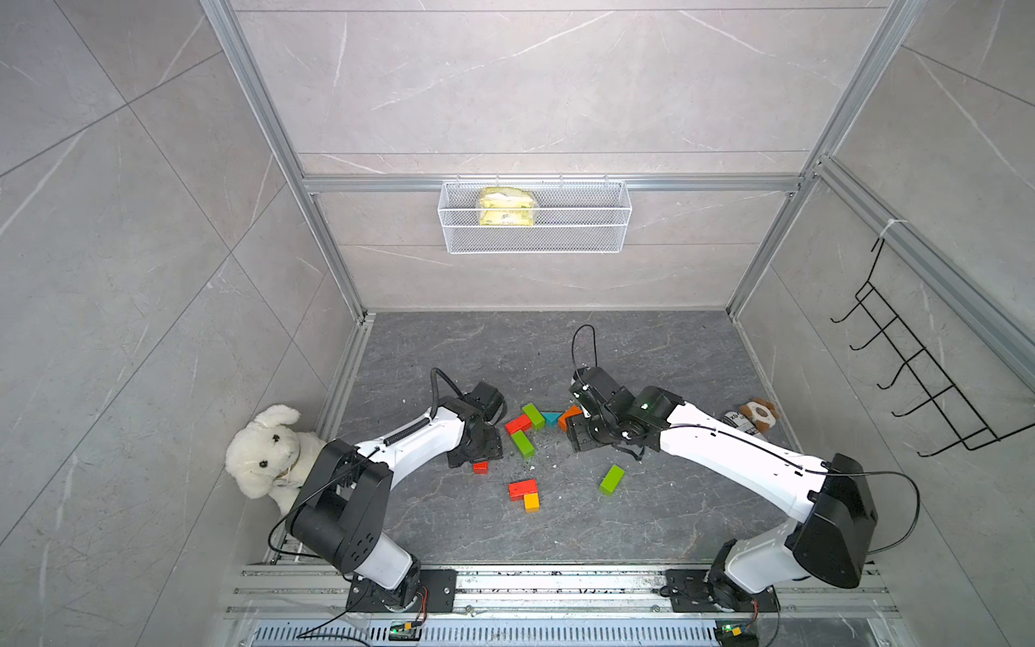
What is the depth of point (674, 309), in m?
1.252
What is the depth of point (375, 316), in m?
1.229
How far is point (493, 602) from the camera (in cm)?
74.4
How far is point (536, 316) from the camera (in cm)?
122.5
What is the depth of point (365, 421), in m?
0.993
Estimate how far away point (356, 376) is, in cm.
108.2
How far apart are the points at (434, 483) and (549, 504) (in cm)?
26.4
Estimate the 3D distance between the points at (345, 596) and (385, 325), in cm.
70.8
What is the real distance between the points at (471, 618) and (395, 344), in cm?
72.0
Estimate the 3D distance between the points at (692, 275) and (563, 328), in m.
0.418
